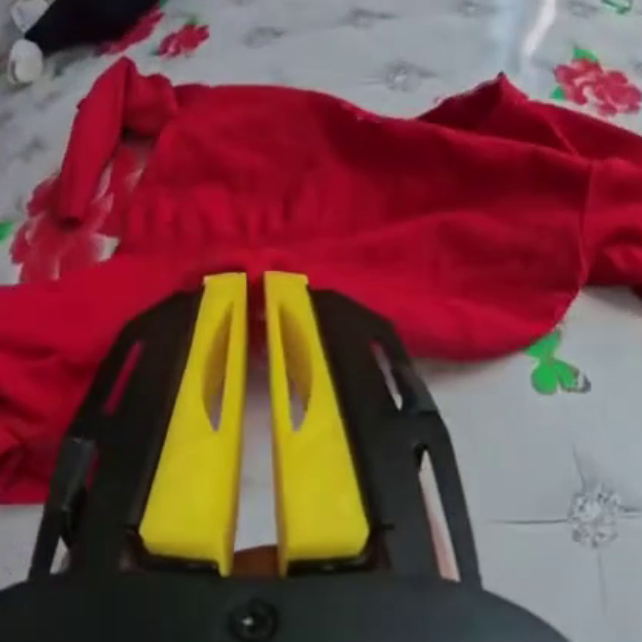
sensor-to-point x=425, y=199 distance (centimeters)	29.9
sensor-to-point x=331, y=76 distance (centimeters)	38.7
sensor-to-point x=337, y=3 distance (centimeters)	44.1
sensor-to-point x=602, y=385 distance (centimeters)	23.8
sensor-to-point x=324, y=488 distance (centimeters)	6.9
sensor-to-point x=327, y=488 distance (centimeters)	6.9
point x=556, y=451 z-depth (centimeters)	23.1
